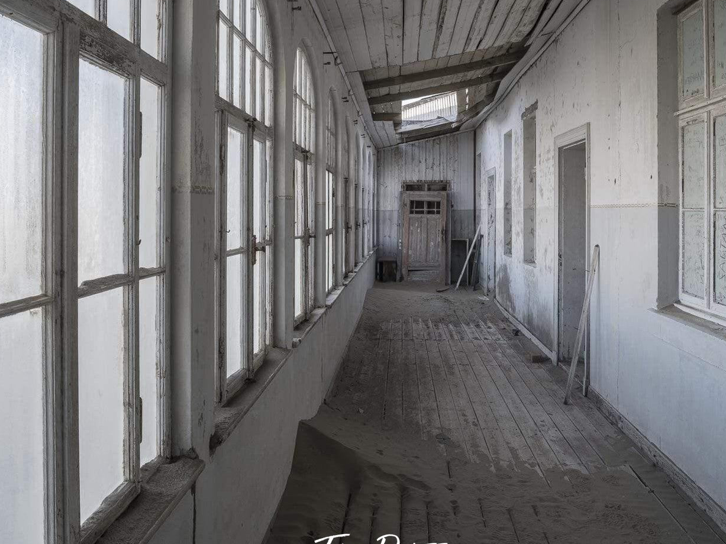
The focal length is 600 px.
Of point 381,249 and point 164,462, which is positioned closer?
point 164,462

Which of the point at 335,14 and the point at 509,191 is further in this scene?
the point at 509,191

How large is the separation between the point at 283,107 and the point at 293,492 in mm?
1992

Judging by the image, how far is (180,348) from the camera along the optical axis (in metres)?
1.83

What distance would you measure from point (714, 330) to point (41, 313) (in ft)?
9.57

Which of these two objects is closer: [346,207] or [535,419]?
[535,419]

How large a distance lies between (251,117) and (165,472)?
154 cm

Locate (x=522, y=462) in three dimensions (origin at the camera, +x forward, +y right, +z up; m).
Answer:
(3.66, 0.98, -1.16)

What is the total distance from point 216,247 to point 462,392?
3372 millimetres

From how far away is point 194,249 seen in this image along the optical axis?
1.85 meters

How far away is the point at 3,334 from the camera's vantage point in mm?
1039

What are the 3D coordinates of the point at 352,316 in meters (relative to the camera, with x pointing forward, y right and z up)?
(7.16, -0.12, -0.53)

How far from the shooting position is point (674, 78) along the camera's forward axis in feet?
11.4

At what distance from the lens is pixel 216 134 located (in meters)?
2.18

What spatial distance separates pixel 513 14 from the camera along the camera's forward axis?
5209 millimetres

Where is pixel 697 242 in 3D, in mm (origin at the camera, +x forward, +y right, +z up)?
(3286, 1882, 169)

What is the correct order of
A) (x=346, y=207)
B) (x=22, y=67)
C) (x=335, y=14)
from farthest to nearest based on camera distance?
1. (x=346, y=207)
2. (x=335, y=14)
3. (x=22, y=67)

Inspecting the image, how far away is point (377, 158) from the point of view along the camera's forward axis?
1325 cm

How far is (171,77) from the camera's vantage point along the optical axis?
176 cm

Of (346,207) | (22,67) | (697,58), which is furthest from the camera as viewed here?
(346,207)

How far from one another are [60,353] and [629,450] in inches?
142

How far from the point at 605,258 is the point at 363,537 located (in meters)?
2.78

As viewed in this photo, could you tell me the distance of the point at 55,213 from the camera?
1.16 meters
